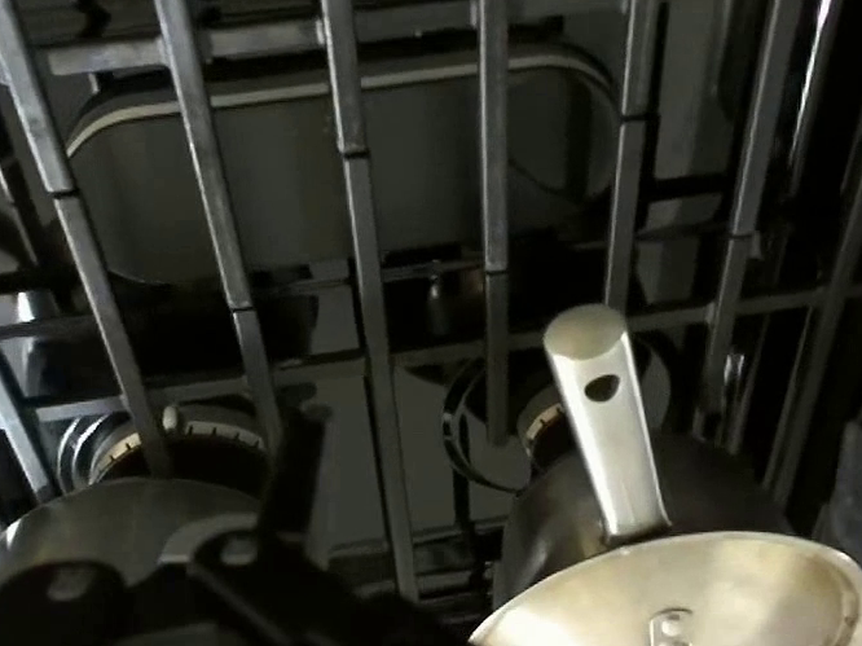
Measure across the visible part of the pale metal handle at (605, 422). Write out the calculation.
True size: about 2.3 cm
Opposite edges: (573, 433), (643, 410)
Apparent size = sqrt((643 - 573)^2 + (433 - 410)^2) = 74 px
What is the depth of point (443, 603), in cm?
58.1
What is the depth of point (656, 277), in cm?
42.7
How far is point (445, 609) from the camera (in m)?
0.582
